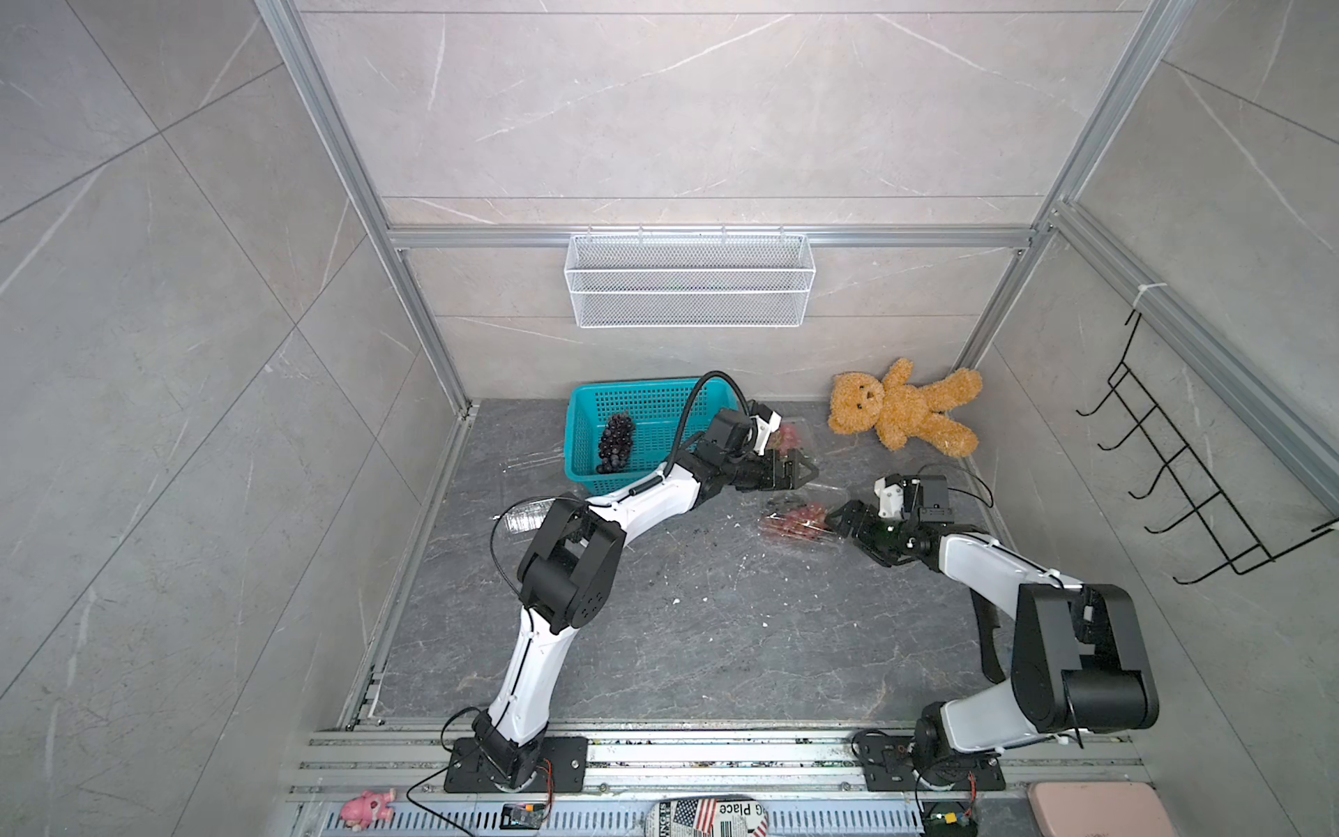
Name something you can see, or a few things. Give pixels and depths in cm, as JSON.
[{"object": "brown teddy bear", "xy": [893, 404], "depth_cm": 112.7}, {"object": "white wire mesh shelf", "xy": [611, 287], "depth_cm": 90.0}]
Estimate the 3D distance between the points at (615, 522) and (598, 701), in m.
0.406
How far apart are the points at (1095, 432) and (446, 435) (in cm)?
132.3
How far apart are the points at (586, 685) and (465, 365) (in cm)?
76.6
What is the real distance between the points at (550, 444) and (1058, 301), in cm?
104.1
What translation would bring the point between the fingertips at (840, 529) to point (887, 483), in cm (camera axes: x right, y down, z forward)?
6.8, -8.9, -5.0
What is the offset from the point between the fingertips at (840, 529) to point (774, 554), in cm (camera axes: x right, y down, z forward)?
-11.5, 5.5, 3.7
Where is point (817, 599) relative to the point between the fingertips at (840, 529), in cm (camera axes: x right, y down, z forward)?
-4.7, 12.3, -1.9
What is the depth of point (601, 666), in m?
0.846
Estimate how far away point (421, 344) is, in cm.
109.3
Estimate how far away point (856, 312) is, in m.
1.082
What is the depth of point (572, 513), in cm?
56.4
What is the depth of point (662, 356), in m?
1.172
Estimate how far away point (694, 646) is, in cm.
86.8
